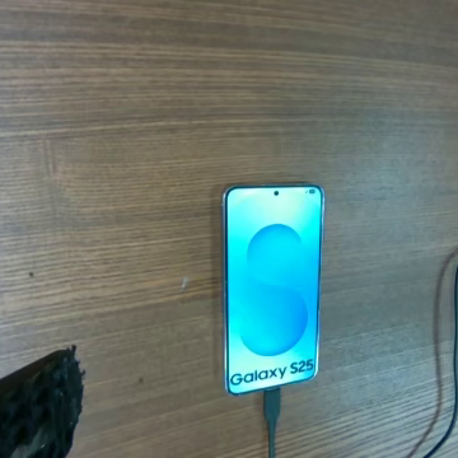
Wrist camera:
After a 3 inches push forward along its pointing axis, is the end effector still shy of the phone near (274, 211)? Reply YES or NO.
YES

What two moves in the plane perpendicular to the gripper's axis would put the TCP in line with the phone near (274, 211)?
left: 0.2 inches and down: 1.4 inches

